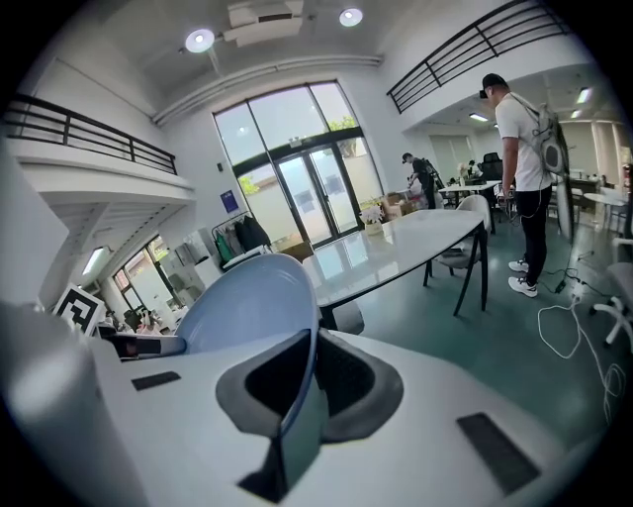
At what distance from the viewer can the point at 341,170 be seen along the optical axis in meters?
3.496

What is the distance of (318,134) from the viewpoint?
10.312 feet

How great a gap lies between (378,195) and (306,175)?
6.709 ft

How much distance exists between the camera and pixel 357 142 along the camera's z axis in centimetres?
341.5

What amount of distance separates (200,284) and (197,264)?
0.465 metres

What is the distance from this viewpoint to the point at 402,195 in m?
3.235

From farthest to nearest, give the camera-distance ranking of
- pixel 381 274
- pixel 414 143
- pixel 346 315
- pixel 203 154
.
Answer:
pixel 414 143 → pixel 203 154 → pixel 346 315 → pixel 381 274

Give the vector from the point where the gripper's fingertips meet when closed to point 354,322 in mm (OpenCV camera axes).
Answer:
(205, 280, 609)

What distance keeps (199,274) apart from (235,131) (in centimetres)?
344.2

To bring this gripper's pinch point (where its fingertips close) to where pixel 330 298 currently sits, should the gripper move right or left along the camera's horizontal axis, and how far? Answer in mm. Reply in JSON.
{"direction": "right", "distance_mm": 62}

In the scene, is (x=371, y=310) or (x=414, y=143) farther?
(x=414, y=143)

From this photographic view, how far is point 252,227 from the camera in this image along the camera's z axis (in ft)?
9.351

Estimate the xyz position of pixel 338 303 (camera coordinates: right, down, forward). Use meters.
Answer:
(0.082, 0.167, 0.521)

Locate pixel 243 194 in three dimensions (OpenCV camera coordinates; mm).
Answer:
(-1685, -1462, 3153)

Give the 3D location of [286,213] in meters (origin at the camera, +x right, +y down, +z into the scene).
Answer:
(-0.714, -1.056, 3.500)

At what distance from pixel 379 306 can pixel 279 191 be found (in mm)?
3241

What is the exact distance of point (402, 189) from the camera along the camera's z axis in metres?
3.511

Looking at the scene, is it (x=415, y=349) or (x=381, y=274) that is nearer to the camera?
(x=381, y=274)

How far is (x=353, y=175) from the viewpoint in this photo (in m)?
3.593

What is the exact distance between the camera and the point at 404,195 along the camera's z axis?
10.577ft

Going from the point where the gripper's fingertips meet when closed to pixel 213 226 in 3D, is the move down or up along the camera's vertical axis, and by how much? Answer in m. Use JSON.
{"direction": "up", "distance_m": 0.734}

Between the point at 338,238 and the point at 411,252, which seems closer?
the point at 411,252

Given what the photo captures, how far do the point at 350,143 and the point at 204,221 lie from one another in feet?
13.571

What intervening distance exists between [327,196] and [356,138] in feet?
6.316

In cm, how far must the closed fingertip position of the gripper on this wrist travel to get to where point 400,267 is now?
54.1

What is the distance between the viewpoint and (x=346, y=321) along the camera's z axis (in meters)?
0.743

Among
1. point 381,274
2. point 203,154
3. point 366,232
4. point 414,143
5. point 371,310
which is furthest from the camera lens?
point 414,143
